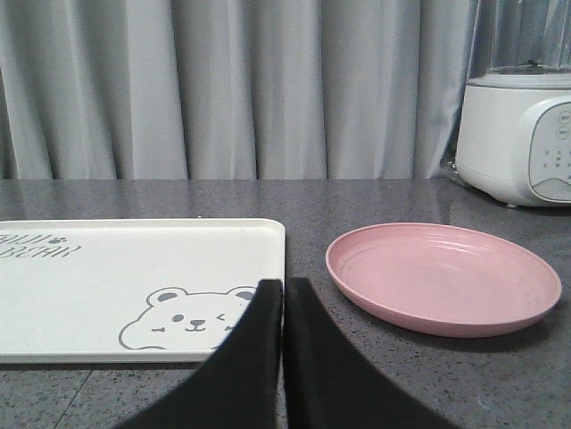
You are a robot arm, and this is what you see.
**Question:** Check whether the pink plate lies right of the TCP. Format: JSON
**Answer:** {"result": true}

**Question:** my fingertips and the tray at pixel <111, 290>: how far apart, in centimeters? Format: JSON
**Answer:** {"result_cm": 33.5}

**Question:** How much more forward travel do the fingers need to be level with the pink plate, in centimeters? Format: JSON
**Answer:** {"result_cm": 25.3}

